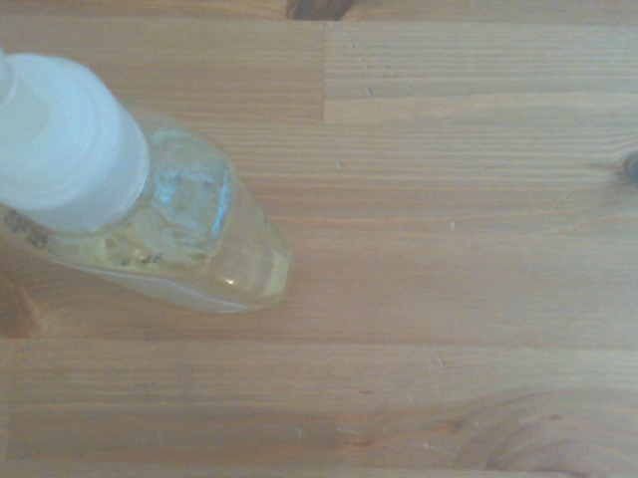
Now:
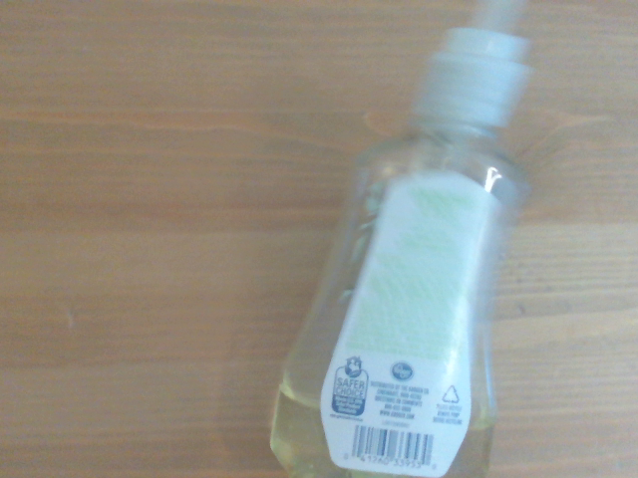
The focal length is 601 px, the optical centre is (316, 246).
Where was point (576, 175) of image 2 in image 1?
out of view
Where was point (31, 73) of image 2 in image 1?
out of view
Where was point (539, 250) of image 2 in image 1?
[390, 41]
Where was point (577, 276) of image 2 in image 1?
[424, 65]
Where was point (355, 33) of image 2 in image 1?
out of view
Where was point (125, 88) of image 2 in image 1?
out of view
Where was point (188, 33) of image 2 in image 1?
out of view
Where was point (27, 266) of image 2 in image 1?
out of view
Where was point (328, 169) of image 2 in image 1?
out of view
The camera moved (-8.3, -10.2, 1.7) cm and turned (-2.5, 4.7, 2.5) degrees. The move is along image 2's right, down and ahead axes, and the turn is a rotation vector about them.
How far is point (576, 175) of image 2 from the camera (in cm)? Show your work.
In image 1: out of view, so can't triangulate
Depth ≈ 24.6 cm
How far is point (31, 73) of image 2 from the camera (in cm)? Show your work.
In image 1: out of view, so can't triangulate
Depth ≈ 23.5 cm
